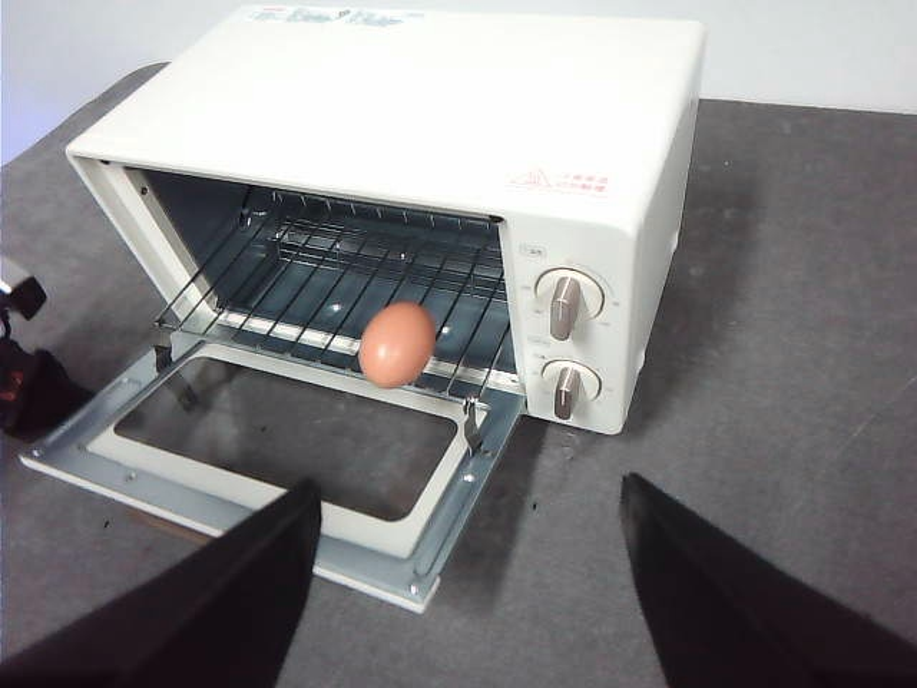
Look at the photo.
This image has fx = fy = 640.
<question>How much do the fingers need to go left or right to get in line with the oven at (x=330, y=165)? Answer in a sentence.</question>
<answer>Seen from the wrist camera, the oven at (x=330, y=165) is offset from the fingertips by 76 mm to the left.</answer>
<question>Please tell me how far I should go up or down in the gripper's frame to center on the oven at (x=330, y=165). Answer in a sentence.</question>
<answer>In the gripper frame, the vertical correction needed to align with the oven at (x=330, y=165) is 34 mm up.</answer>
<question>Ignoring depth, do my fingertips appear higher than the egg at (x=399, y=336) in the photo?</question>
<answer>Nope.</answer>
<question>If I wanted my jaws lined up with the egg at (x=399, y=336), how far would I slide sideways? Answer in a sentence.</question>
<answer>The lateral offset of the egg at (x=399, y=336) from the gripper fingertips is 44 mm to the left.</answer>
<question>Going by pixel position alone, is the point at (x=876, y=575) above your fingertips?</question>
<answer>Nope.</answer>
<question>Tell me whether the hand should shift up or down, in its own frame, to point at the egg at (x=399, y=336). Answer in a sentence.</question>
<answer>In the gripper's own frame, the vertical direction toward the egg at (x=399, y=336) is down.</answer>
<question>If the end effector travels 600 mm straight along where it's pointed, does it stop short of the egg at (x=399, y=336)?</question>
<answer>Nope</answer>
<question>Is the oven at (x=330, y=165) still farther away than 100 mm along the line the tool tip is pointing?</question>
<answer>Yep</answer>
